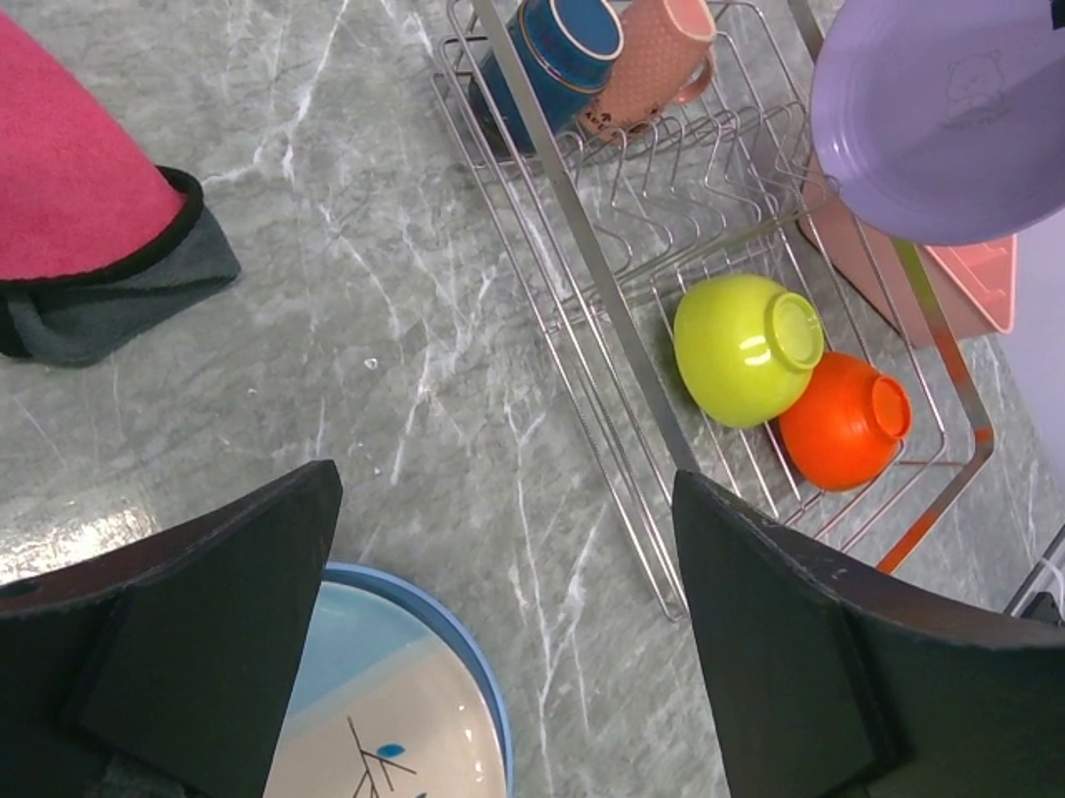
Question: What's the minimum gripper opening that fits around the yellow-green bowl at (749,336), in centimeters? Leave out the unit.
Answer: 9.7

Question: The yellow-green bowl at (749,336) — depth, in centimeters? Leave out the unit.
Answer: 41.7

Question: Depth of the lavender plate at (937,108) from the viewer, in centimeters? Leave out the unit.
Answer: 44.3

